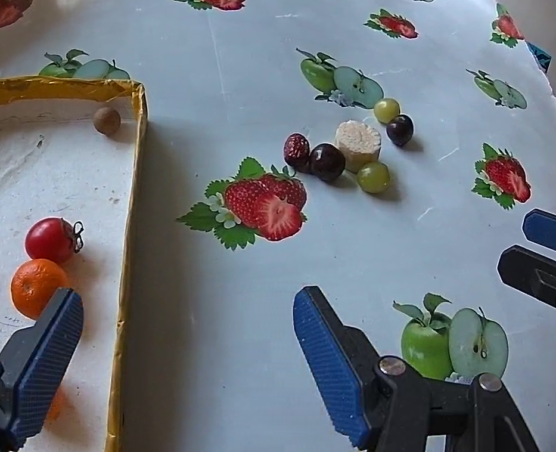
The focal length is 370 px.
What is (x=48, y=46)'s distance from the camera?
0.278 metres

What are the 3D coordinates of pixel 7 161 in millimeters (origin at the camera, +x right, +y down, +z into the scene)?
(-209, -49, 227)

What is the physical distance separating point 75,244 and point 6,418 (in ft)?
0.511

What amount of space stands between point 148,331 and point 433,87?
1.268 feet

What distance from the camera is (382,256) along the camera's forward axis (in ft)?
0.827

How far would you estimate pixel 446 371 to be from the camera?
20.6 centimetres

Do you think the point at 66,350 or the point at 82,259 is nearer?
the point at 66,350

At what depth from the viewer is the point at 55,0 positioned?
0.299 meters

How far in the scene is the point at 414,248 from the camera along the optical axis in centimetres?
26.0

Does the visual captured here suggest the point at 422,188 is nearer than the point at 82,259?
No

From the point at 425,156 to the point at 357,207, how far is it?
0.336 feet

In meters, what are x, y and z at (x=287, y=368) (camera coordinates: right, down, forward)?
(0.008, 0.080, 0.199)

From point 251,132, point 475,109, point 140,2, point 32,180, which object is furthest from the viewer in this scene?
point 475,109

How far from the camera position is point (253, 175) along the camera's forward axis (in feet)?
0.897

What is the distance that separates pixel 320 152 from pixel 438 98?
200 mm

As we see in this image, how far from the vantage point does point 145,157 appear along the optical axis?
26.1 centimetres

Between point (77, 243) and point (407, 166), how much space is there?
0.267 m

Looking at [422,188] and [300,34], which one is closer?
[422,188]

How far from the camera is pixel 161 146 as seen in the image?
26.8 cm

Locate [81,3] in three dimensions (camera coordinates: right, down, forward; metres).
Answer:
(-0.203, -0.246, 0.306)

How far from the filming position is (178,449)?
0.161 meters

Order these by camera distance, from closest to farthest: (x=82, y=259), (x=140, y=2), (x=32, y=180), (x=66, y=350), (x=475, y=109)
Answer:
1. (x=66, y=350)
2. (x=82, y=259)
3. (x=32, y=180)
4. (x=140, y=2)
5. (x=475, y=109)

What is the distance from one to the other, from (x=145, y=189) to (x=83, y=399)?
14.9cm
